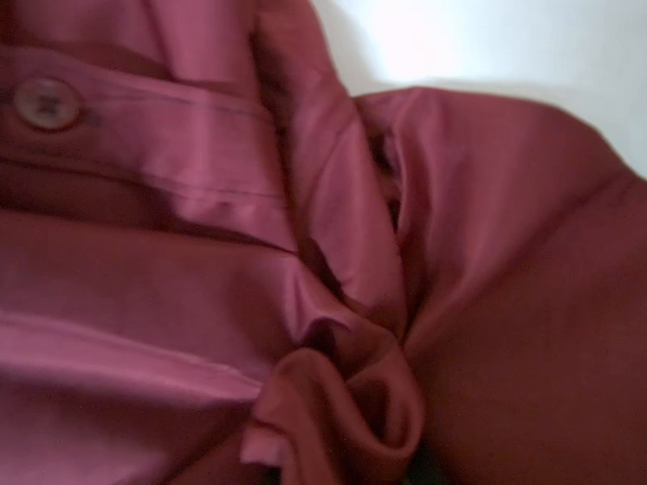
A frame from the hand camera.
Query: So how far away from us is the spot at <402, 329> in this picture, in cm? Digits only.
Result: 9.5
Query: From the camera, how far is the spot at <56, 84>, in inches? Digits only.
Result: 3.2
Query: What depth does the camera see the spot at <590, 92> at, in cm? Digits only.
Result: 8.3
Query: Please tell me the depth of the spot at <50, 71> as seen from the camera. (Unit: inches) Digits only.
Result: 3.1
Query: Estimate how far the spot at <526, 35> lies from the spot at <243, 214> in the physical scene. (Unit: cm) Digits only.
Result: 11.4
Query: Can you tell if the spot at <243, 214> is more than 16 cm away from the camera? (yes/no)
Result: No.
